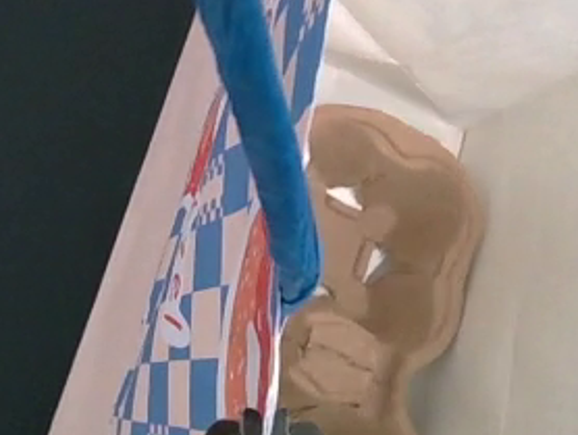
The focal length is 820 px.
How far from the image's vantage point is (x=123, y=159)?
457 millimetres

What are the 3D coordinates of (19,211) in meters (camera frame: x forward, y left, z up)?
(0.446, 0.149, 0.004)

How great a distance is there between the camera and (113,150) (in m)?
0.458

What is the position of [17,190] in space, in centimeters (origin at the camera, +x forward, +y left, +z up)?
(45.2, 15.2, 1.5)

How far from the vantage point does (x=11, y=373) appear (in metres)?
0.413

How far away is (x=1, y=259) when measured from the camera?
1.433ft

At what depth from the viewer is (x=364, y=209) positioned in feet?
1.095

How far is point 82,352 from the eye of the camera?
39.8 centimetres

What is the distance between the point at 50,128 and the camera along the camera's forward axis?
0.466m

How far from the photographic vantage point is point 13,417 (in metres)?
0.405

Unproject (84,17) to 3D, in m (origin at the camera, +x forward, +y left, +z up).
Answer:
(0.494, 0.126, 0.123)

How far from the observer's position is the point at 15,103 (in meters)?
0.473
